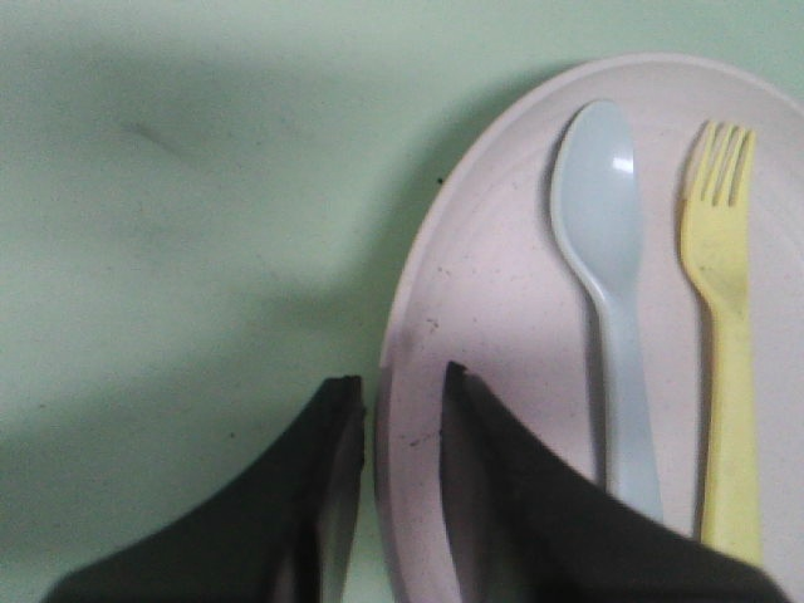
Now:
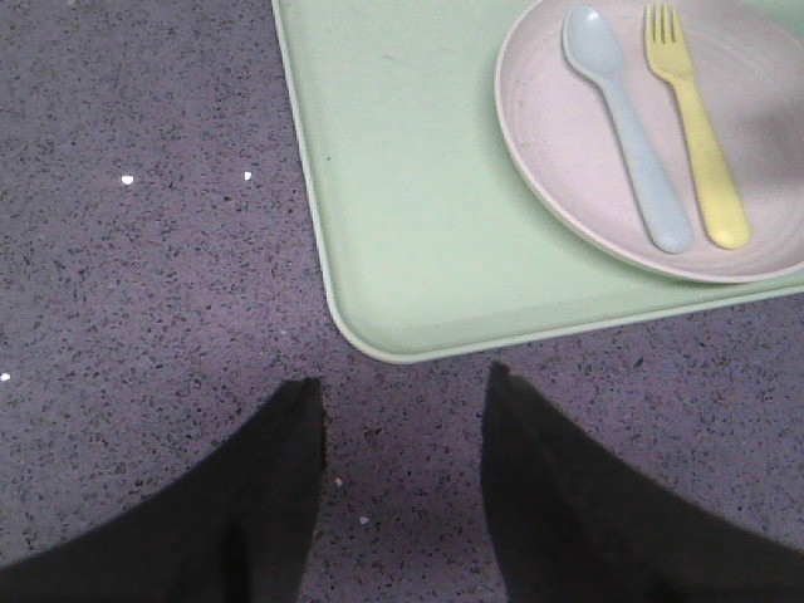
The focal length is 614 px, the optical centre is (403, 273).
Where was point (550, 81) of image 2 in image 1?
[503, 264]
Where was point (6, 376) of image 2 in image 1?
out of view
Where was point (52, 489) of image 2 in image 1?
out of view
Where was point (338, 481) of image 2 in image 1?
out of view
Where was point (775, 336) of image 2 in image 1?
out of view
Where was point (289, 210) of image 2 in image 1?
out of view
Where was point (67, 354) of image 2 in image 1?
out of view
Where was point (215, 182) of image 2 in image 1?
out of view
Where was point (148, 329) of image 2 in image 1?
out of view
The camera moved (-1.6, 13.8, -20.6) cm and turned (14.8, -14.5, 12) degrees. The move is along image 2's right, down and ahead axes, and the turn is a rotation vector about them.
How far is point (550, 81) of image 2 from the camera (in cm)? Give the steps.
Match in image 1: (503, 264)
Lens distortion: small
Without the rotation = (503, 264) rotated by (-14.8, 14.5, -12) degrees = (691, 390)
Disparity in y = 390 - 81 = 309 px
Pixels from centre = 390 - 273 = 117 px
Depth = (focal length * move down - pixels from centre * move ahead) / disparity = (614 * 13.8 - 117 * (-20.6)) / 309 = (8473.2 - (-2410.2)) / 309 = 10883.4 / 309 = 35.2 cm
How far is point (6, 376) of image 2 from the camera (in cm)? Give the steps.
Match in image 1: out of view, so can't triangulate
Depth by eye ≈ 25.9 cm
